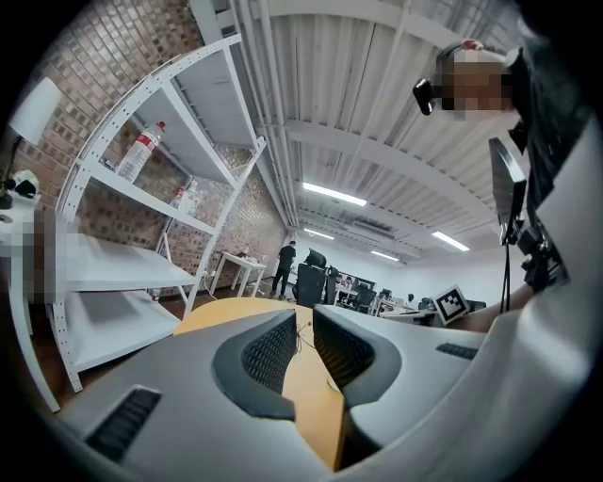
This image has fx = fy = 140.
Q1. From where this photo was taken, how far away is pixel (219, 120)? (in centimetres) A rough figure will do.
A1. 84 centimetres

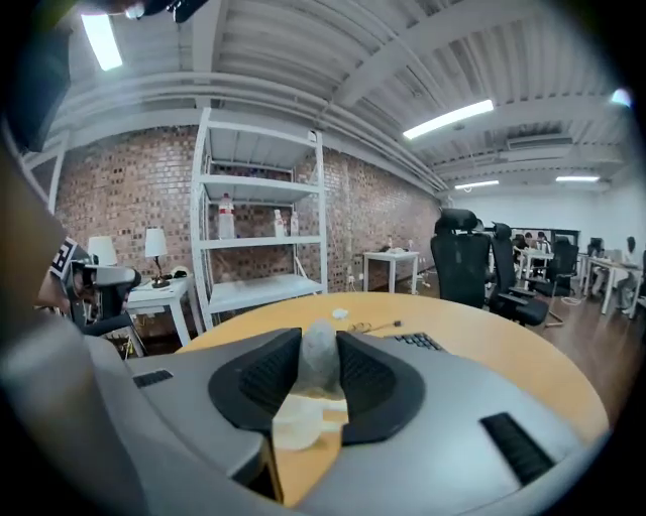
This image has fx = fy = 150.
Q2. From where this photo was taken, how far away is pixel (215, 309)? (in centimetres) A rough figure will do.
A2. 81 centimetres

